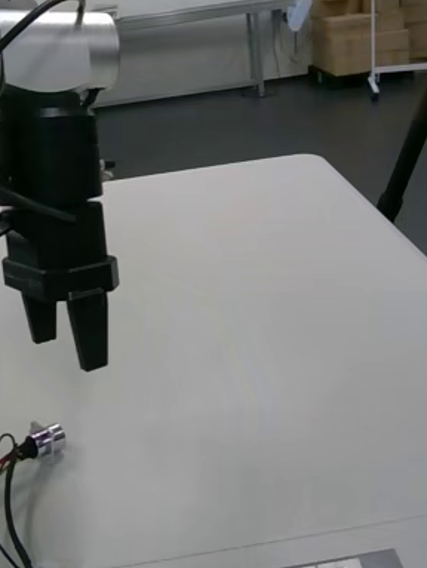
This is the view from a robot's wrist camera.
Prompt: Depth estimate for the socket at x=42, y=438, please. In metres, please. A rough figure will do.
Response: Approximately 0.54 metres.

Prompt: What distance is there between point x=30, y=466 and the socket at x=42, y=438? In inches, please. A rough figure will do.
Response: approx 1 inch

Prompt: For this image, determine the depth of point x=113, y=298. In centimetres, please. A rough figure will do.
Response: I'd estimate 79 centimetres.

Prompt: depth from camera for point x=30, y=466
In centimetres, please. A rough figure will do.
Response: Estimated at 54 centimetres.

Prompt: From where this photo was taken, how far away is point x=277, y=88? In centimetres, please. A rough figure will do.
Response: Maybe 530 centimetres.

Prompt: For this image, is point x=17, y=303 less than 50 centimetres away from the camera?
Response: Nope.

